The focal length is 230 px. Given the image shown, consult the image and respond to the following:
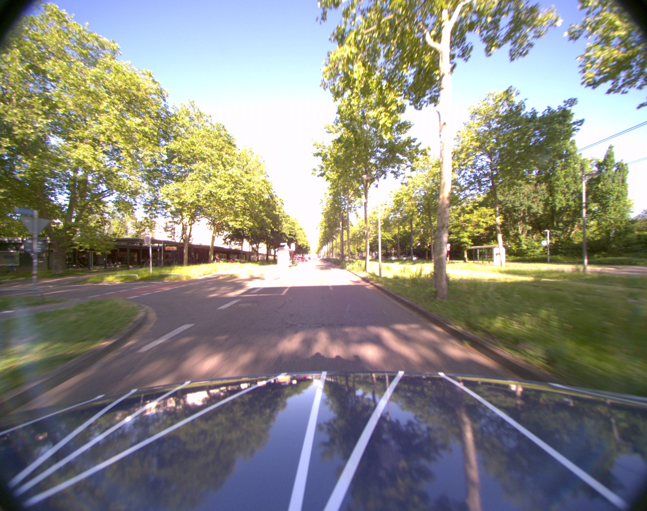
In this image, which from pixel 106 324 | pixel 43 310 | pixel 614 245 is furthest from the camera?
pixel 614 245

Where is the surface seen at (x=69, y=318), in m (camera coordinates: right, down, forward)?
(-6.72, 1.59, 5.98)

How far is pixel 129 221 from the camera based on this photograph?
49773 millimetres

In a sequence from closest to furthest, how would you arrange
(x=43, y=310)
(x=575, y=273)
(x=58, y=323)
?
(x=58, y=323) → (x=43, y=310) → (x=575, y=273)

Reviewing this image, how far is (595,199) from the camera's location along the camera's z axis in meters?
30.0

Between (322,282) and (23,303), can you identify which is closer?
(23,303)

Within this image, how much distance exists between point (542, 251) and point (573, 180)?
432 inches

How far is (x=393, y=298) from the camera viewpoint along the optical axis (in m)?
7.80

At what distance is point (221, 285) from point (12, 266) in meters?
26.9

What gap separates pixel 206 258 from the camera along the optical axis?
4262cm

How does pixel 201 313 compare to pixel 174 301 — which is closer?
pixel 201 313

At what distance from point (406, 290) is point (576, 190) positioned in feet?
132

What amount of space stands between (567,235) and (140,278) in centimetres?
5288

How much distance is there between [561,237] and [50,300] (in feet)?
175

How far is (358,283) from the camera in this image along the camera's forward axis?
42.4ft

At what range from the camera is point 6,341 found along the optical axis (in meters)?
4.44

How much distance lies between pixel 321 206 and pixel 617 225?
40688 mm

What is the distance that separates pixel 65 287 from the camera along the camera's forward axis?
14977 millimetres

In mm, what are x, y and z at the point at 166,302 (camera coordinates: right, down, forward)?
(-6087, 1706, 8710)

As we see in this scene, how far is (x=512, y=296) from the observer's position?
6.46 meters

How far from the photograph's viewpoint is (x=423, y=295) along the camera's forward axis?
25.4 feet

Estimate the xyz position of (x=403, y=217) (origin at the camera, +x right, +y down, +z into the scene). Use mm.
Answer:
(14166, -7158, 40730)

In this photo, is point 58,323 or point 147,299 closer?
point 58,323
